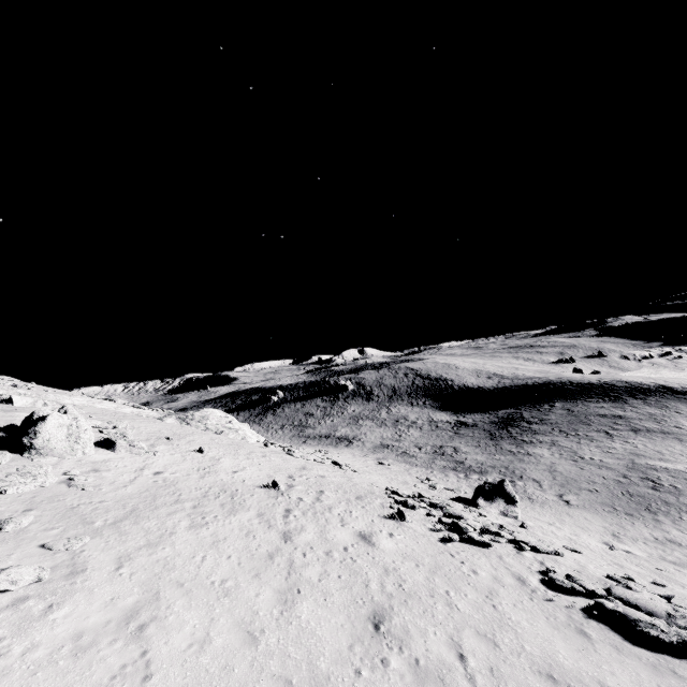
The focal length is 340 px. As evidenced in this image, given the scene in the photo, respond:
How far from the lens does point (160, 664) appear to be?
7012 mm

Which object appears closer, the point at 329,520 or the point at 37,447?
the point at 329,520

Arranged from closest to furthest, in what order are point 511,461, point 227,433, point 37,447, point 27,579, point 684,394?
point 27,579
point 37,447
point 227,433
point 511,461
point 684,394

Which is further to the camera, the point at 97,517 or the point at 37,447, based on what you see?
the point at 37,447

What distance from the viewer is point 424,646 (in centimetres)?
846

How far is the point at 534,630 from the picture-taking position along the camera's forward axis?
9.38 m

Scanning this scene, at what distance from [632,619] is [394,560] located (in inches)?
274

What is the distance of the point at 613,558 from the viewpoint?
17531mm

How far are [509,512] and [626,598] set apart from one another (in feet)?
44.9

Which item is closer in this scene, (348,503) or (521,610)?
(521,610)

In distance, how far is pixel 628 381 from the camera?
66188mm

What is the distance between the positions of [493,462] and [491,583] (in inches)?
1253

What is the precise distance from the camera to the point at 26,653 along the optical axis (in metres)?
6.77

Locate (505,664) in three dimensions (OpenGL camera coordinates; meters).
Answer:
(3.82, -7.61, -8.13)

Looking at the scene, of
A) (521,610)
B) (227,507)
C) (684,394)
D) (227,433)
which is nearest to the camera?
(521,610)

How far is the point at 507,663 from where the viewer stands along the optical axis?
8.17 metres

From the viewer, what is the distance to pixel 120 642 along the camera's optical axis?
741 cm

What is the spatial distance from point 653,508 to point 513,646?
80.4 ft

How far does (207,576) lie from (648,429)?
184 ft

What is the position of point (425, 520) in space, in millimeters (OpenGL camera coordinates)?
(4146, -8916, -17344)

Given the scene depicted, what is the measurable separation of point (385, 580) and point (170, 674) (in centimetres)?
651

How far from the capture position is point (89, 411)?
29.5m

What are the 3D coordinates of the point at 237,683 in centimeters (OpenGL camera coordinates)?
(-212, -682, -690)
